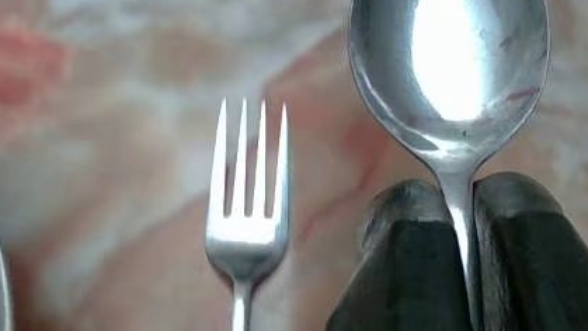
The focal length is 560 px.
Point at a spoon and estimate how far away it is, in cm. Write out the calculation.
Location: (451, 20)
Opposite edges: (358, 87), (518, 130)
Size in the image = sqrt((518 - 358)**2 + (130 - 87)**2) = 166 px
Actual size ~ 3.4 cm
Distance = focal length * actual size / size in the image = 560 * 3.4 / 166 = 11.5 cm
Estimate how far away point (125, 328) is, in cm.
14.1
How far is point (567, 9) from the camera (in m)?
0.265
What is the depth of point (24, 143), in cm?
16.6
